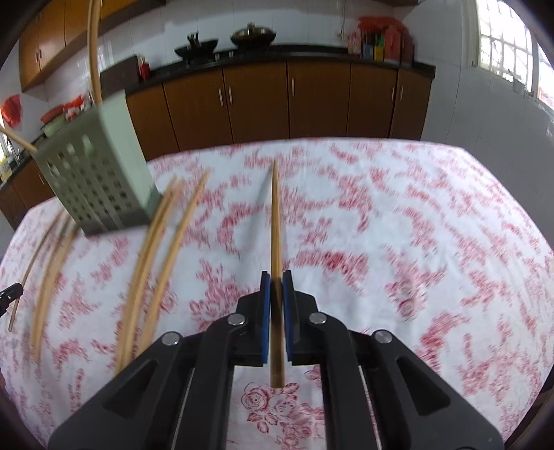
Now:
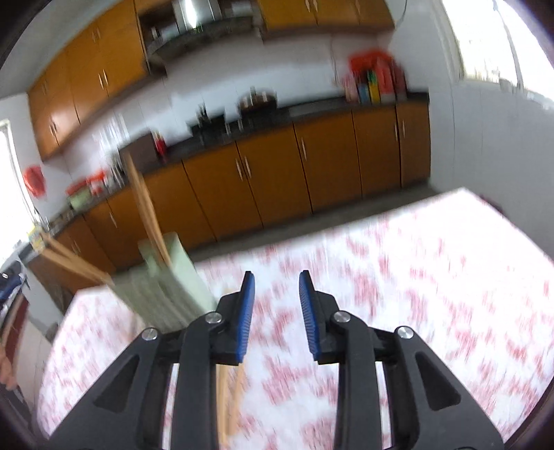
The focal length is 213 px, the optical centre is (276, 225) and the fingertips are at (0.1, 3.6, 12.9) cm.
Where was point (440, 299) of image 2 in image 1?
[447, 229]
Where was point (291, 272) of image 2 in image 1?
[257, 165]
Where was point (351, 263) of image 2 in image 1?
[336, 166]
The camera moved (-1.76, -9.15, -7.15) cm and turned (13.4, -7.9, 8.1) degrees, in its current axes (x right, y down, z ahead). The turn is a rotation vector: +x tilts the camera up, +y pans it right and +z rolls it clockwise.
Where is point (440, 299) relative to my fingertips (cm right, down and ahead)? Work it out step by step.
Same point in image 1: (447, 229)
Lens distortion: too large to triangulate
Estimated depth ~ 22.1 cm
Right of the camera ~ 23.2 cm
Down from the camera ~ 10.4 cm
From the fingertips = (right, down, depth) - fingertips = (23.2, 10.4, 22.1) - (0.1, 3.6, 12.9) = (23.1, 6.8, 9.2) cm
Between the fingers? no
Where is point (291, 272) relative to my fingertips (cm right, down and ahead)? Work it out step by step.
Same point in image 1: (257, 165)
Lens distortion: small
With the camera's turn undone = (257, 165) rotated by (-13.4, 7.9, -8.1) degrees = (282, 217)
Disparity in y = 217 - 272 = -55 px
Pixels from centre = 217 - 225 = -8 px
Depth = (focal length * move down - pixels from centre * move ahead) / disparity = (213 * (-9.15) - (-8) * (-7.15)) / (-55) = (-1948.95 - 57.2) / (-55) = -2006.15 / (-55) = 36.5 cm
Right of the camera = (x - centre x) * depth / focal length = (291 - 276) * 36.5 / 213 = 2.6 cm
Down from the camera = (y - centre y) * depth / focal length = (272 - 225) * 36.5 / 213 = 8.1 cm
From the fingertips = (right, down, depth) - fingertips = (2.6, 8.1, 36.5) - (0.1, 3.6, 12.9) = (2.5, 4.5, 23.6) cm
Between the fingers? no
